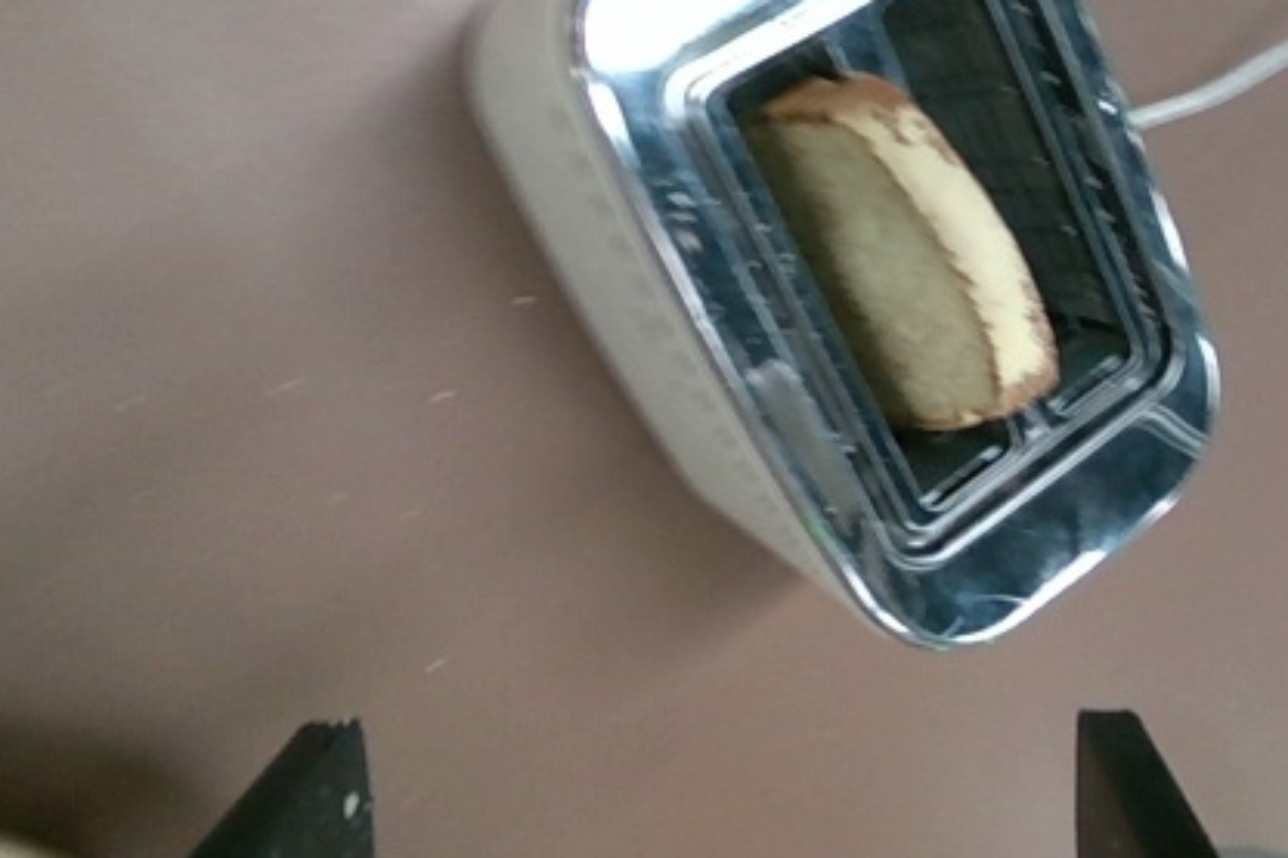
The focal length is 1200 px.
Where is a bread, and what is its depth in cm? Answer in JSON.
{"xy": [914, 261], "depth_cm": 32.0}
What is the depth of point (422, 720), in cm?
47.7
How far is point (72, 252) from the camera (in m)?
0.413
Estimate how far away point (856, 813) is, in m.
0.565
